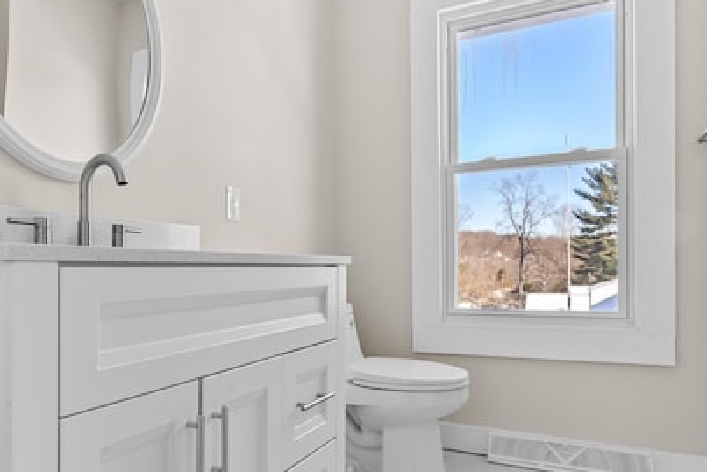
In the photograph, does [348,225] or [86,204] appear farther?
[348,225]

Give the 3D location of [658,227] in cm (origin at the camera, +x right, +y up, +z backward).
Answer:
(111, 3, -210)

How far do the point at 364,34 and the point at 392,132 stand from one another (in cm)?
49

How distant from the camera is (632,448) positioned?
2102mm

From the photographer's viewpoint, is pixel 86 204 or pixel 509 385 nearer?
pixel 86 204

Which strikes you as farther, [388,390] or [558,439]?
[558,439]

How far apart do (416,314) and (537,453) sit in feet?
2.39

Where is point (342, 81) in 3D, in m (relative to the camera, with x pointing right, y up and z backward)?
(-0.05, 0.72, -2.70)

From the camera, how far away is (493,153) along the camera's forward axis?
2.44 metres

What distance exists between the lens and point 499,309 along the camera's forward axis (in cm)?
238

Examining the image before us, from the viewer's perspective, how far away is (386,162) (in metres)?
2.58

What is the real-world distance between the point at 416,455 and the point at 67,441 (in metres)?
1.45

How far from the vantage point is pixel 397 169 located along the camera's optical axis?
2.56 meters

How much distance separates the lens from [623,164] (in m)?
2.22

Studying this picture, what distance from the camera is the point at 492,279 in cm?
241

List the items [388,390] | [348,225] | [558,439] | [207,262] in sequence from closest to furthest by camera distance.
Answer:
[207,262] → [388,390] → [558,439] → [348,225]

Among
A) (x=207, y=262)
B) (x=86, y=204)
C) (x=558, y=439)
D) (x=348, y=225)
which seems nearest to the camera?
(x=207, y=262)

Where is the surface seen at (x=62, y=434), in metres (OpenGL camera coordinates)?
(-0.36, -0.24, -0.67)

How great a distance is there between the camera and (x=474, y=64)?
251 cm

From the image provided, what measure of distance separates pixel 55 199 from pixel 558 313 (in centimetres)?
184

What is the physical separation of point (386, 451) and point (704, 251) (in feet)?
4.34

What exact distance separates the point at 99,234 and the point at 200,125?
581 mm

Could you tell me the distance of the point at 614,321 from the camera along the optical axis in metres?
2.18
